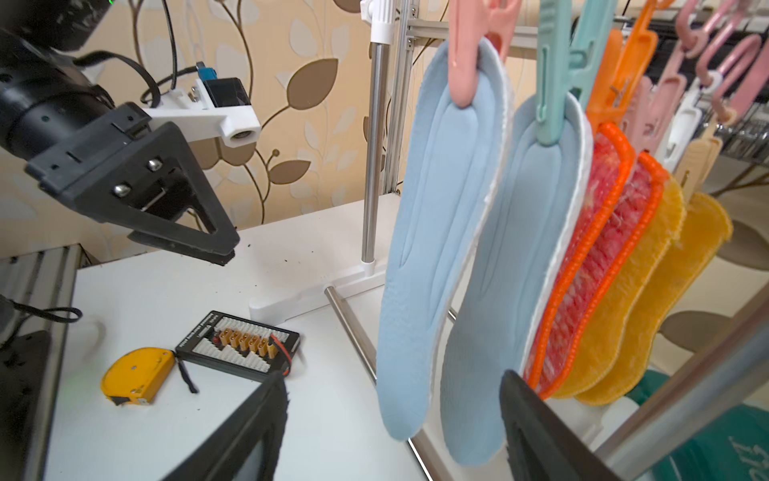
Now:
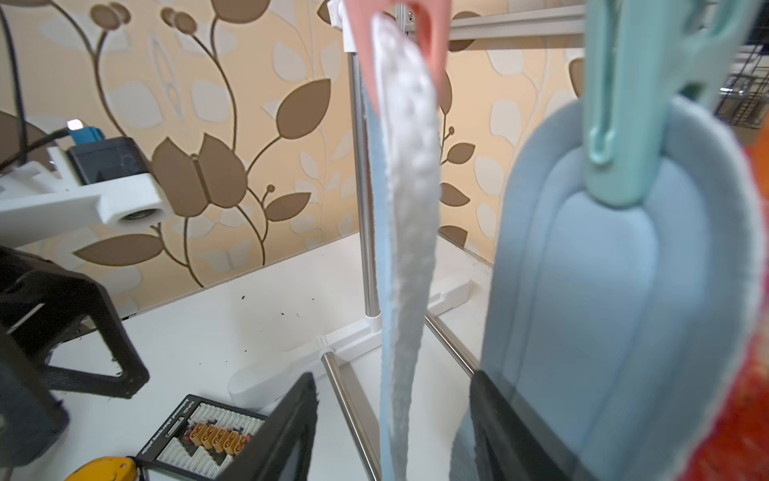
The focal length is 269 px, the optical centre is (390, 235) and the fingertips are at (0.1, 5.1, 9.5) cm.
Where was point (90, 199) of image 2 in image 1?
[220, 117]
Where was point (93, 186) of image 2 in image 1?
[222, 109]
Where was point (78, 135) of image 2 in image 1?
[204, 73]
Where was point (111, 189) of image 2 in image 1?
[232, 113]
